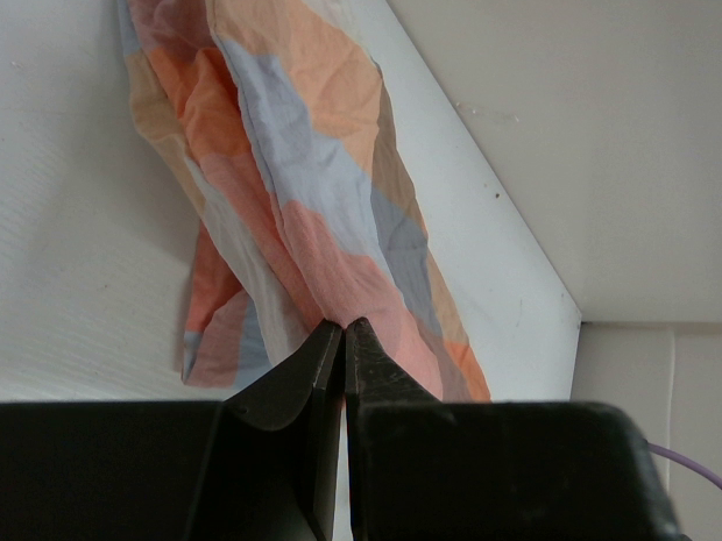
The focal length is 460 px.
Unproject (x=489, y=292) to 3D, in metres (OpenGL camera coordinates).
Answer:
(0.165, -0.029, -0.585)

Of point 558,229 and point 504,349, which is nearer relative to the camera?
point 504,349

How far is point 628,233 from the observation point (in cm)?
63.2

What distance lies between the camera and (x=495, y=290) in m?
0.596

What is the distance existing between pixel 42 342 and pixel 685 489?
86.2cm

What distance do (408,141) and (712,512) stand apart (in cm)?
70.5

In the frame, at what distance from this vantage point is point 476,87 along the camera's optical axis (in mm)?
505

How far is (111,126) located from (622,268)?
715 millimetres

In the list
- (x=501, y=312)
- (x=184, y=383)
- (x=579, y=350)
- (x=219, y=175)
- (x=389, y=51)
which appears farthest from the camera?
(x=579, y=350)

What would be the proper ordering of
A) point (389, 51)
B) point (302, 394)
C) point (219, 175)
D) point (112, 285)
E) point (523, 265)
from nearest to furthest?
point (302, 394)
point (219, 175)
point (112, 285)
point (389, 51)
point (523, 265)

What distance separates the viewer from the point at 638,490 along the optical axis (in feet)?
0.099

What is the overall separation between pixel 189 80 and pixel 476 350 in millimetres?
438

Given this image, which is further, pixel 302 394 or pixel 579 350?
pixel 579 350

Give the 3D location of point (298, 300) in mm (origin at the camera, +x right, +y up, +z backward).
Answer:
(-24, -11, -173)

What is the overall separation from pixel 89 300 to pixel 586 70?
0.472m

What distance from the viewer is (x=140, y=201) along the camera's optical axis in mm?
264

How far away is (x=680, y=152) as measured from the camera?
49.2 cm

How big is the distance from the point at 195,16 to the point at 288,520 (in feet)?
0.838

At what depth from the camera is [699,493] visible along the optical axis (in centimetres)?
67.9

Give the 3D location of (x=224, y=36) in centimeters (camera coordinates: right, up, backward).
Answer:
(-6.0, 10.3, -20.0)

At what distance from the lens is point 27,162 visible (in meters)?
0.224

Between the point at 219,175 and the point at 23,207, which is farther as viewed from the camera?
the point at 23,207

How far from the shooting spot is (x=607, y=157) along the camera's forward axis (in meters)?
0.530
